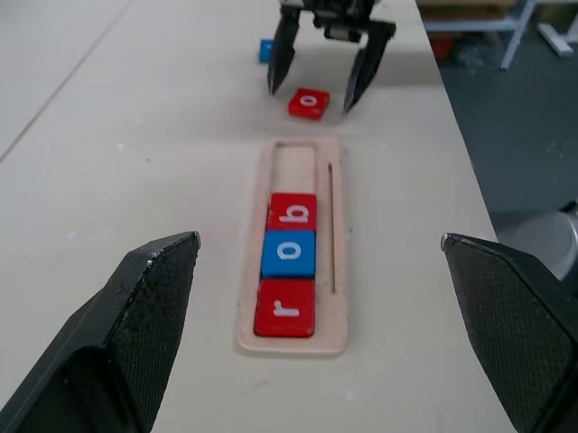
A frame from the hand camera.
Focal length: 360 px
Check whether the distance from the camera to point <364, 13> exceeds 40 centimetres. No
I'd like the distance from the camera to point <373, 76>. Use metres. About 0.285 metres
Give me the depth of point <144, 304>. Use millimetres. About 69 millimetres
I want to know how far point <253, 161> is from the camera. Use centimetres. About 26.7 centimetres
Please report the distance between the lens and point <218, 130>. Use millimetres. About 291 millimetres
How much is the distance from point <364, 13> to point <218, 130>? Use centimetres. About 15.1 centimetres
